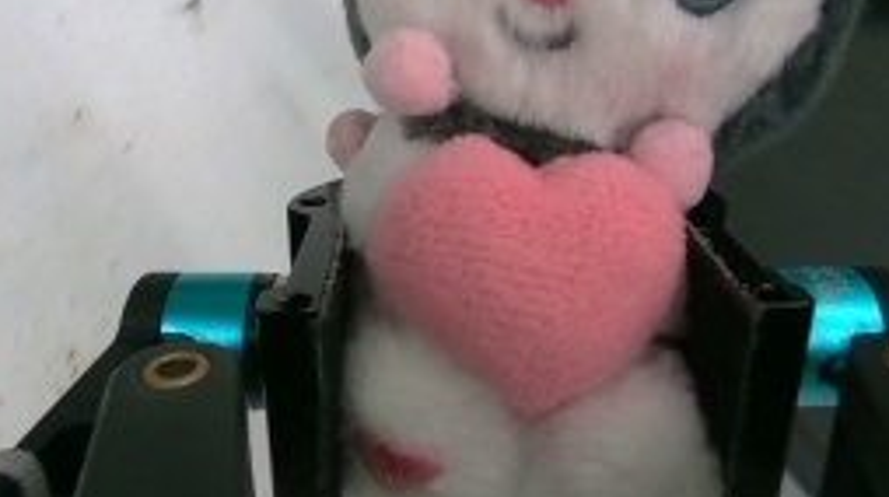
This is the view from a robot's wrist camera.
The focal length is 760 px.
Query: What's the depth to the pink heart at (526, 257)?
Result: roughly 7.4 centimetres
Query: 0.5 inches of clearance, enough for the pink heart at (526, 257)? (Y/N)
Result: N
